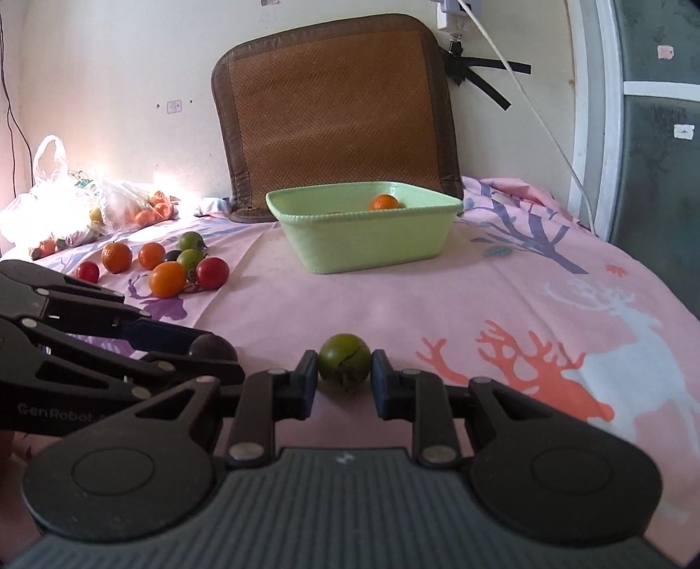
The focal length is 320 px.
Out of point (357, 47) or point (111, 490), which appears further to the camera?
point (357, 47)

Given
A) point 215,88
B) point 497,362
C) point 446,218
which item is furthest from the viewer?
point 215,88

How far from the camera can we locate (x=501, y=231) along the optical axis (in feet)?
1.21

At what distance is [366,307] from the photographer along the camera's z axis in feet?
0.74

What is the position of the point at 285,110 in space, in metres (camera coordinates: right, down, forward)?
(-0.091, -0.279, 0.479)

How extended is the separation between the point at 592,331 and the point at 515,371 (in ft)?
0.27

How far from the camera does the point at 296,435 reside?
0.438ft

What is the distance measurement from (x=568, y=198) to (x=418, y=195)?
1.268 ft

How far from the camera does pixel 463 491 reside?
43 millimetres

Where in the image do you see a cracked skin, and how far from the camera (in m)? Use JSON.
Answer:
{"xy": [344, 360], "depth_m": 0.136}

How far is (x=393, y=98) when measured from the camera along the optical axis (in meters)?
0.45

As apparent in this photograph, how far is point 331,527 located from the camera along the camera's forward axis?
0.122 feet

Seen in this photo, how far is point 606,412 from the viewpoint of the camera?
0.390ft

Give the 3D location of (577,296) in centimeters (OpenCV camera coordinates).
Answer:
(19.5, 1.3, 21.9)

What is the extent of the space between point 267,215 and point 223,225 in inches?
2.72

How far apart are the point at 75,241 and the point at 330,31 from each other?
55.8cm

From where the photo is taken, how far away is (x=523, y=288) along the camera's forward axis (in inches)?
9.35

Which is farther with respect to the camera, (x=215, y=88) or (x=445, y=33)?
(x=215, y=88)
